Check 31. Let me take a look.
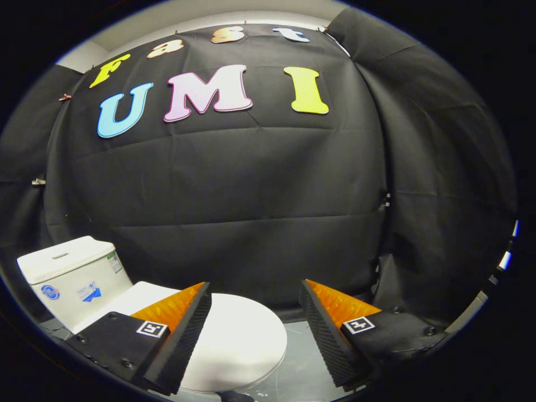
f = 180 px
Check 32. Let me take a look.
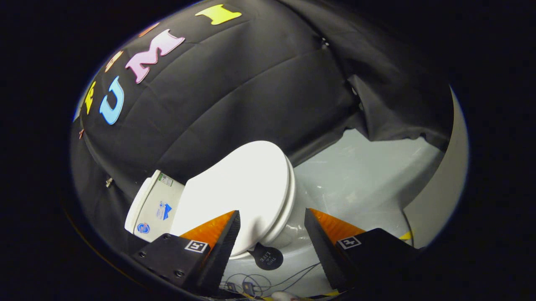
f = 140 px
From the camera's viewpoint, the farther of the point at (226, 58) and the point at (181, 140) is the point at (181, 140).
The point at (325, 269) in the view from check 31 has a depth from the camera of 28.0 inches.
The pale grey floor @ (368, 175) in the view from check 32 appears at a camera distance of 21.3 inches.
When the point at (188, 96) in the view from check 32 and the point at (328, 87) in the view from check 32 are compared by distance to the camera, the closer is the point at (188, 96) in the view from check 32.
